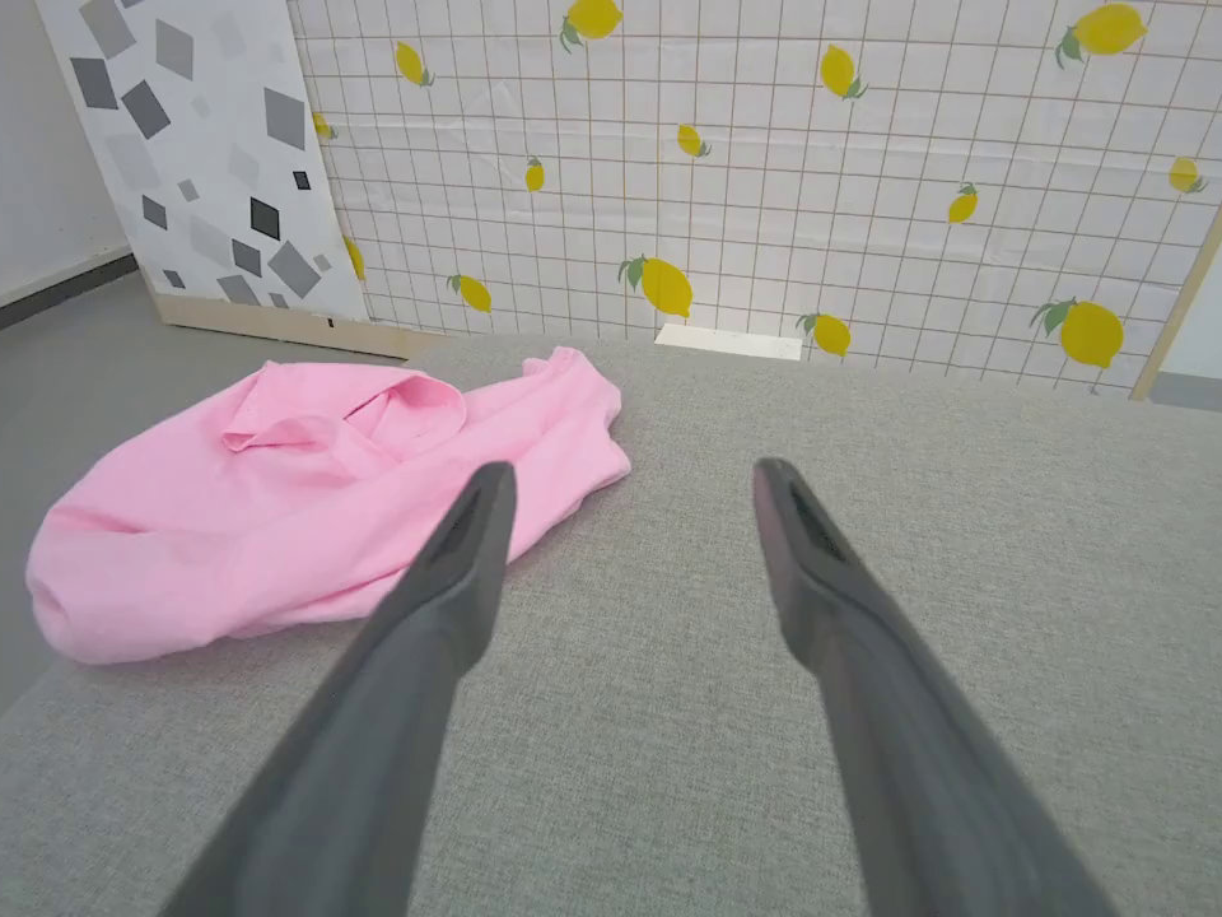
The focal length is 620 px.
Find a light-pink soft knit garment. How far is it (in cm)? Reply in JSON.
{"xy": [181, 555], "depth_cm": 24.1}
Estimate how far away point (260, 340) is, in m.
1.290
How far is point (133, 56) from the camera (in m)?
0.983
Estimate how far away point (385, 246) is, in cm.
106.3
